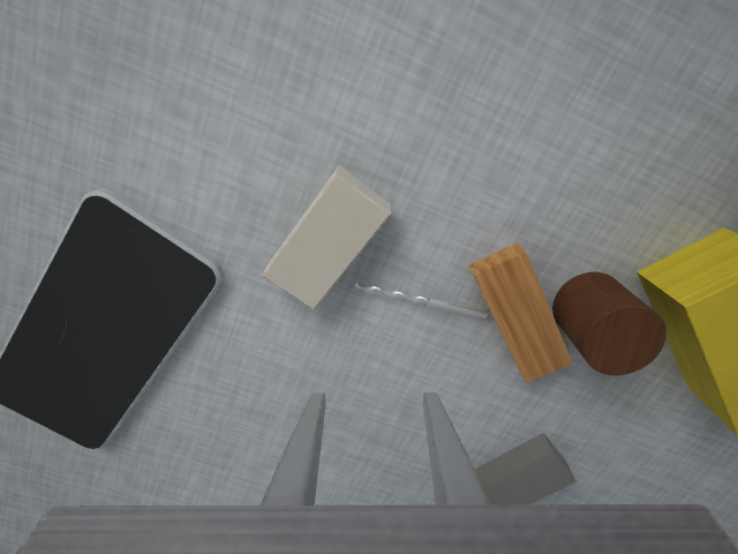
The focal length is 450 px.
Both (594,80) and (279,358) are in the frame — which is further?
(279,358)

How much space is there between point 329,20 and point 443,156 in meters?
0.077

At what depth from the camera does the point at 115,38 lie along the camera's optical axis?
19.5 centimetres

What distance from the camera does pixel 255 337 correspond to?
0.255 meters

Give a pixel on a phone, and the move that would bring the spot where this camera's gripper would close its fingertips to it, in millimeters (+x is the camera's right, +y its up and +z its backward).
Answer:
[103,319], offset (-146, 18, -94)

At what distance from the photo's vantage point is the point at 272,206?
22.4 cm

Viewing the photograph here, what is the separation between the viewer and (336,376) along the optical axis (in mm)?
265

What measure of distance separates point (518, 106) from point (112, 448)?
313 millimetres

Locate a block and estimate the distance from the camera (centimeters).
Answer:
(328, 238), 20.8 centimeters

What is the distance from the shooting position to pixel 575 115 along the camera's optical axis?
0.672 feet

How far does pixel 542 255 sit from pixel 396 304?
0.081 metres

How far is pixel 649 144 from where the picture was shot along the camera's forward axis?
210mm

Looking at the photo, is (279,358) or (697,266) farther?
(279,358)

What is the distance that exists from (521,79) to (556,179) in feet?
0.164

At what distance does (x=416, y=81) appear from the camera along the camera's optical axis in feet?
0.656

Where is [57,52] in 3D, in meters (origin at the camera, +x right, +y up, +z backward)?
(-0.138, 0.099, -0.198)

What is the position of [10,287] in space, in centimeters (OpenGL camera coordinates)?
(-19.6, -0.6, -24.4)

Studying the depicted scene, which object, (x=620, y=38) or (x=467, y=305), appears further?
(x=467, y=305)

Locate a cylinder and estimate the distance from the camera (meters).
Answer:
[608,323], 0.203 meters

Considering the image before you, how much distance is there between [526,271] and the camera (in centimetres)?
22.0
